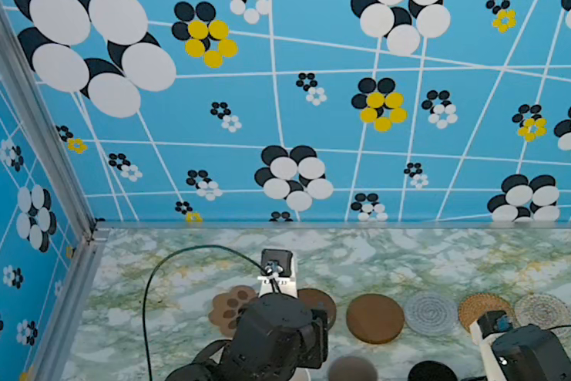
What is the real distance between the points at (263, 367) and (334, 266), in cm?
62.9
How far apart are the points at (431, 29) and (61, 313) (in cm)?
88.4
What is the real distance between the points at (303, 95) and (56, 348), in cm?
65.7
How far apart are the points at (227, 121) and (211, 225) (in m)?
0.25
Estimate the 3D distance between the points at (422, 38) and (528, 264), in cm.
49.6
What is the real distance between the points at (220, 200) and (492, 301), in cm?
60.2
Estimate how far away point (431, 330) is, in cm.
105.7
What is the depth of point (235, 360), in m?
0.55
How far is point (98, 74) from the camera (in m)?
1.00
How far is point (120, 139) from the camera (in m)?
1.11
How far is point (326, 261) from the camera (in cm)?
117.4
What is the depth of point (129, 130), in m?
1.09
